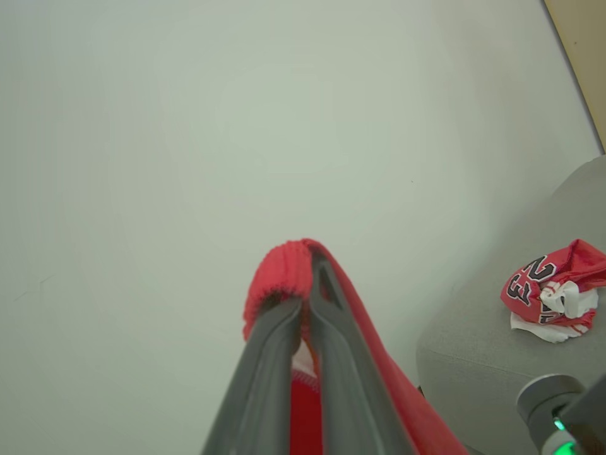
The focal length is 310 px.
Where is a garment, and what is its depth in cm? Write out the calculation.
Location: (550, 296)
Opposite edges: (536, 334), (576, 239)
Apparent size = √((576 - 536)² + (334 - 239)²) = 103 px
Actual size ≈ 16.7 cm
Distance from the camera = focal length × actual size / apparent size = 310 × 16.7 / 103 = 50.3 cm
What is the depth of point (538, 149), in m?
1.361
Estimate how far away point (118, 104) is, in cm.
71.6
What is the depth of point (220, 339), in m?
0.777
